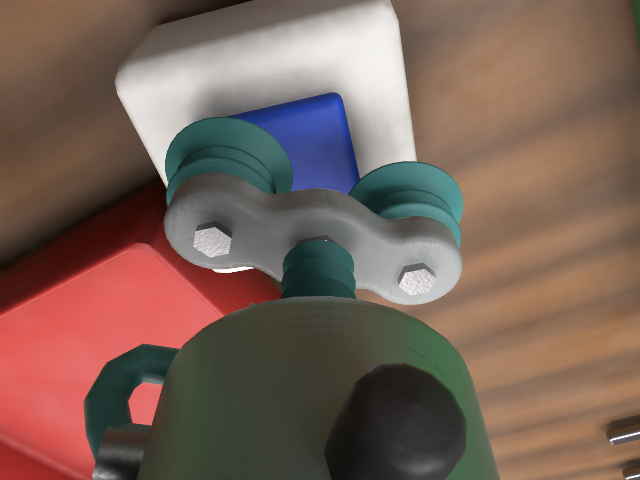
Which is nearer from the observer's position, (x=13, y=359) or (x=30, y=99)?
(x=30, y=99)

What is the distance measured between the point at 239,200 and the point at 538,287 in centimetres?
22.2

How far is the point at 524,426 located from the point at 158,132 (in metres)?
0.340

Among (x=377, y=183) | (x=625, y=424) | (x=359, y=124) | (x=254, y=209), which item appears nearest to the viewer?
(x=254, y=209)

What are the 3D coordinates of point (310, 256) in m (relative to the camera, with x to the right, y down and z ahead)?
(-0.002, 0.004, 0.106)

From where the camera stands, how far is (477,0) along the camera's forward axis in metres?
0.181

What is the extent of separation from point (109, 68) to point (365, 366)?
0.183 metres

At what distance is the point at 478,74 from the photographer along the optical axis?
19.8 cm

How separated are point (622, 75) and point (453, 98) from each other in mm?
67

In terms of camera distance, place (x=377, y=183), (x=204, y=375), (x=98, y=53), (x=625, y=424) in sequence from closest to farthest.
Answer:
1. (x=204, y=375)
2. (x=377, y=183)
3. (x=98, y=53)
4. (x=625, y=424)

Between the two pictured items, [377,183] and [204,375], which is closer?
[204,375]

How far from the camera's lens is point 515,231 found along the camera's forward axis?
0.250 m

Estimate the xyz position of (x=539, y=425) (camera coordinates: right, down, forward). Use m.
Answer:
(0.163, 0.138, 0.369)

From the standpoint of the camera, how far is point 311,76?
14.8 cm

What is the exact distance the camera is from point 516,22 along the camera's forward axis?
0.609 feet

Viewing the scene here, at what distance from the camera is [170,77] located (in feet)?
0.487

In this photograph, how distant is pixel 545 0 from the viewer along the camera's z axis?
0.181 meters

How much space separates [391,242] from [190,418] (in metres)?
0.064

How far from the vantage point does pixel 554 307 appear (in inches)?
11.27

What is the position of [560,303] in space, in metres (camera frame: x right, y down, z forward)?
(0.138, 0.036, 0.284)

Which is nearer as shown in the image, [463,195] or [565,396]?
[463,195]

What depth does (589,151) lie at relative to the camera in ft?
0.725
